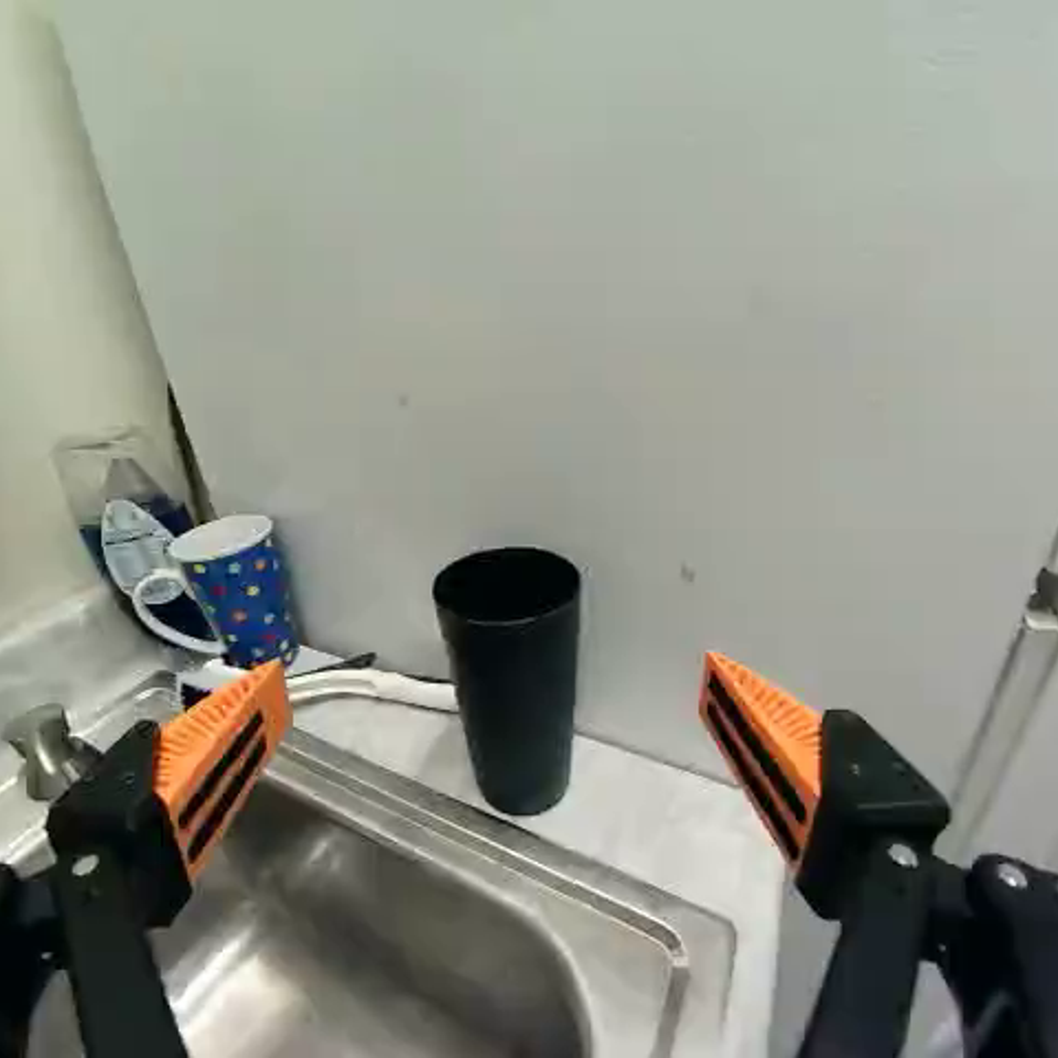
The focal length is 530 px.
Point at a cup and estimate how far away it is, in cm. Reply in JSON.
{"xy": [510, 706], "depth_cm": 31.7}
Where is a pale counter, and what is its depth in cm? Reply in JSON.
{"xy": [635, 836], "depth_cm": 34.8}
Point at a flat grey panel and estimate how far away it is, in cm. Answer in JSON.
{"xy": [757, 333], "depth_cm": 25.5}
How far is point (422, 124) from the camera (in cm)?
29.0
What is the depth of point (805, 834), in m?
0.120
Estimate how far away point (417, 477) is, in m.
0.398
